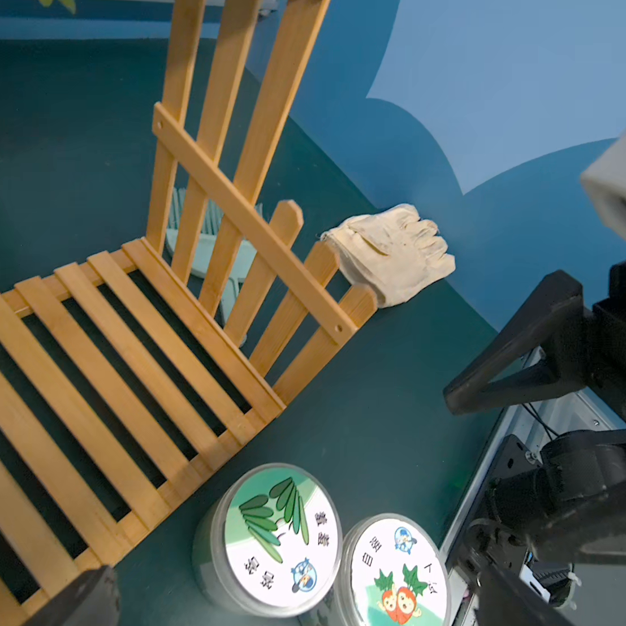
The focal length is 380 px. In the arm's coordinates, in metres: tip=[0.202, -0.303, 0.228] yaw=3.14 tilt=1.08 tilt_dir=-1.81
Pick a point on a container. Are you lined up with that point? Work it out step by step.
Container: at (267, 536)
Spot straight below the gripper: (170, 602)
Gap right in the image ≈ 0.039 m
Gap up in the image ≈ 0.030 m
Image right, in the arm's axes = (cos(yaw), sin(yaw)) = (cos(3.14), sin(3.14)) = (-1.000, 0.002)
Image up, in the arm's axes = (-sin(yaw), cos(yaw)) = (-0.002, -1.000)
Move = gap right * image right + gap up * image up = 0.039 * (-1.000, 0.002) + 0.030 * (-0.002, -1.000) = (-0.039, -0.030) m
Goal = tip + move = (0.202, -0.303) + (-0.039, -0.030) = (0.163, -0.333) m
Distance to move = sqrt((-0.039)^2 + (-0.030)^2) = 0.049 m
Lined up (within 0.02 m)? 0.049 >= 0.02, so no
